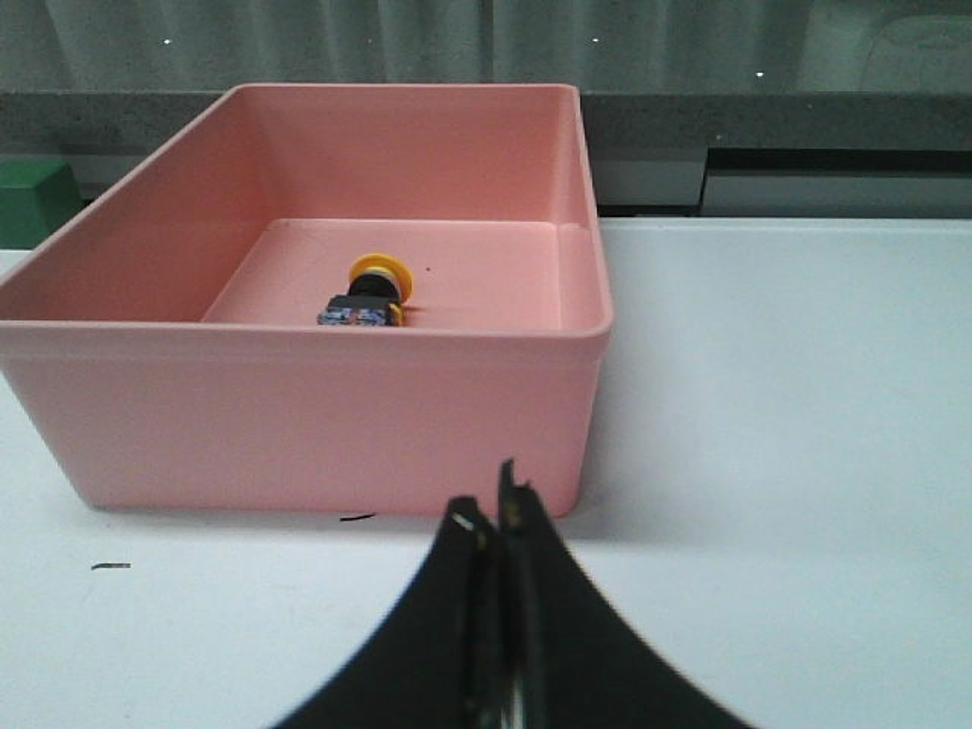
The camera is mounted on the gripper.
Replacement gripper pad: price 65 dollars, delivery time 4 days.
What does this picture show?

A pink rectangular plastic bin sits on a white surface with a small yellow and black object inside it, and dark gripper fingers reach in from the bottom edge.

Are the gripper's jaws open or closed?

Closed

In the direction the gripper is pointing, how far off is the pink rectangular plastic bin located at (x=306, y=418)? Measure in centimetres.

16.2

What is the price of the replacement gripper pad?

65 dollars

